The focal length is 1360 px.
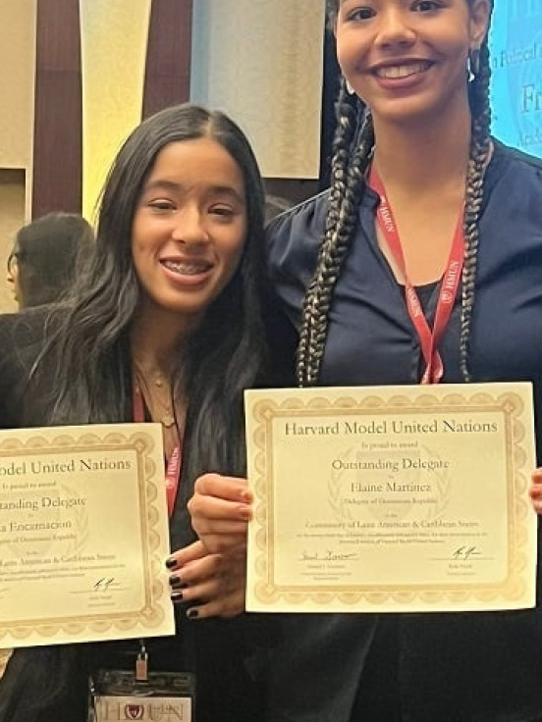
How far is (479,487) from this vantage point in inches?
61.1

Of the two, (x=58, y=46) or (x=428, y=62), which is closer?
(x=428, y=62)

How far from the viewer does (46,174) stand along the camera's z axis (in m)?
6.71

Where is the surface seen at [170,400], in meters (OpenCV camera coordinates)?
(-0.13, 0.05, 1.75)

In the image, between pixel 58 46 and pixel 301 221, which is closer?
pixel 301 221

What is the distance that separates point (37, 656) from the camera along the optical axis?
173 centimetres

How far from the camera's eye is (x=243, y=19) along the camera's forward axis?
722 centimetres

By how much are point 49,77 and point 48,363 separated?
519 cm

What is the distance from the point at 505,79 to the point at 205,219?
4.23 m

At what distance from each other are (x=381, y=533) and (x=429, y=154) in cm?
44

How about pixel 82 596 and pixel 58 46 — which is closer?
pixel 82 596

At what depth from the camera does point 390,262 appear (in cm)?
157

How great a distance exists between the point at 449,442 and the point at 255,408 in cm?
22

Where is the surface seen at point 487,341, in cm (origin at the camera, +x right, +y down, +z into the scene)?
(24, -2, 151)

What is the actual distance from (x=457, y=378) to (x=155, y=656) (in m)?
0.53

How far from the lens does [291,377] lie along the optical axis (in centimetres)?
169

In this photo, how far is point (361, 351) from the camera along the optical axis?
1.54 metres

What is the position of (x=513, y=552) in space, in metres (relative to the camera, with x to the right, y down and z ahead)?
(0.27, 0.21, 1.53)

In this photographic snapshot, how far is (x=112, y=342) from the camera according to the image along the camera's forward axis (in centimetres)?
173

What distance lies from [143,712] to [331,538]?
0.33 m

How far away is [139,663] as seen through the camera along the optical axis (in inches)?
67.0
